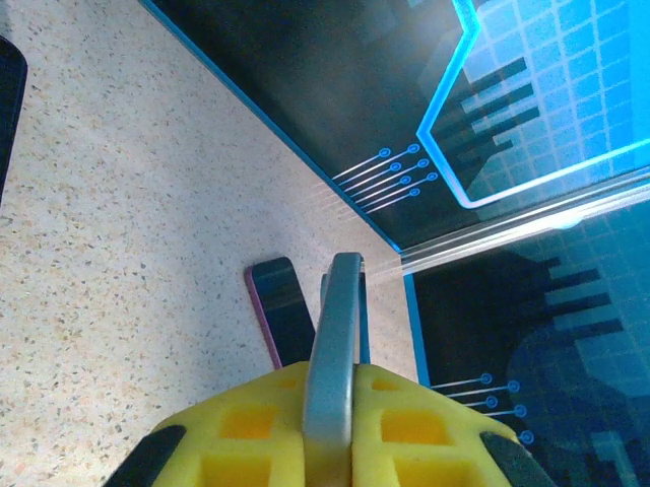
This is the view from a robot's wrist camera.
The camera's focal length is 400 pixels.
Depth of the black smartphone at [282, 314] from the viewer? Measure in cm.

38.5

